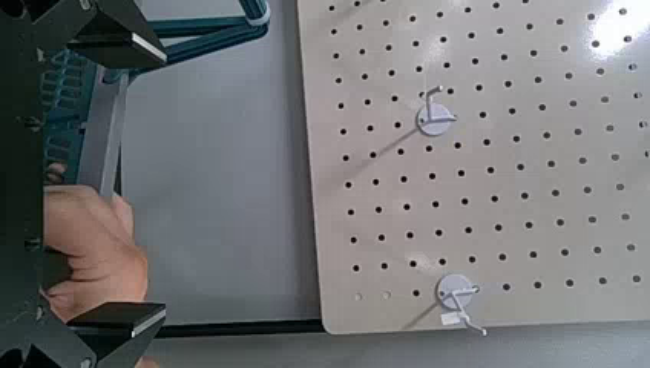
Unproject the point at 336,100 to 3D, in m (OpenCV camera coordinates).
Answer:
(0.011, -0.094, 0.363)

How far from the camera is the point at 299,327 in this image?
357mm

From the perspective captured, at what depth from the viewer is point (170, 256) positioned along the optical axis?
16.03 inches

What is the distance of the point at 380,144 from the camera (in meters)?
0.351

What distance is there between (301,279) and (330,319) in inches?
2.38

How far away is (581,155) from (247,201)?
35.7 cm

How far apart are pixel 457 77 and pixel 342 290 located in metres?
0.253

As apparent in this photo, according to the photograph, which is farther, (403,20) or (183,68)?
(183,68)

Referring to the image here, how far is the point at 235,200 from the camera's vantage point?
401mm

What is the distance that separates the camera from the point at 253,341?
38.1cm

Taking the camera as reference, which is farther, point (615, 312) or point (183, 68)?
point (183, 68)

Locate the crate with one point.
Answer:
(71, 75)

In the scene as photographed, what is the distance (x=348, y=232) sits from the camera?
1.140 ft

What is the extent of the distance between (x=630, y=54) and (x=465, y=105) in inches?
6.42

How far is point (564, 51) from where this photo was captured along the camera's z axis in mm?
334

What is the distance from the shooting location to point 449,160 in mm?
340

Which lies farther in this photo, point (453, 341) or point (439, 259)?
point (453, 341)

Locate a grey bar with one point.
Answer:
(105, 131)

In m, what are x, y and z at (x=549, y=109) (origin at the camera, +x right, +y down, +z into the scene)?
(0.224, -0.077, 0.330)
